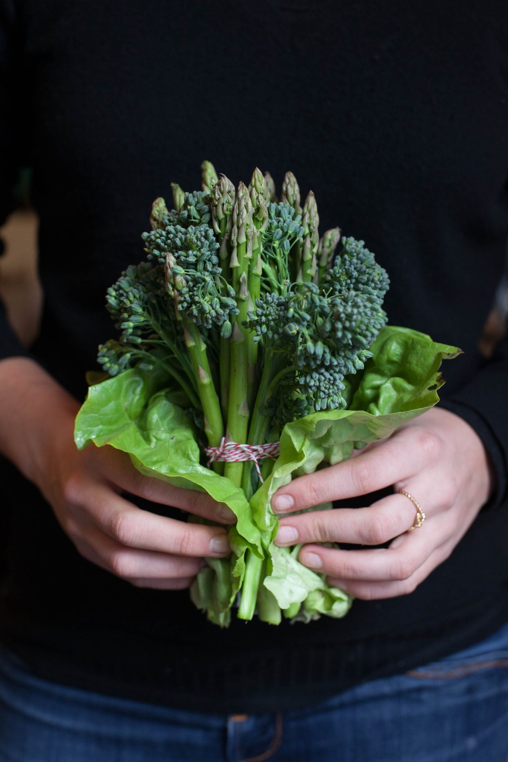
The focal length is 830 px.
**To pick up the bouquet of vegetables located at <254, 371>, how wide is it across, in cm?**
roughly 18.0 cm

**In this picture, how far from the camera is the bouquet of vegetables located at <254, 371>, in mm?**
roughly 418 mm

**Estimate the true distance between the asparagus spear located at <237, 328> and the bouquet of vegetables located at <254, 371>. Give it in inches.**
roughly 1.1 in

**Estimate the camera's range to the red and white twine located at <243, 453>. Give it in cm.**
roughly 41.9 cm

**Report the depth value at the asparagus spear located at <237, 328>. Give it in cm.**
roughly 39.9 cm

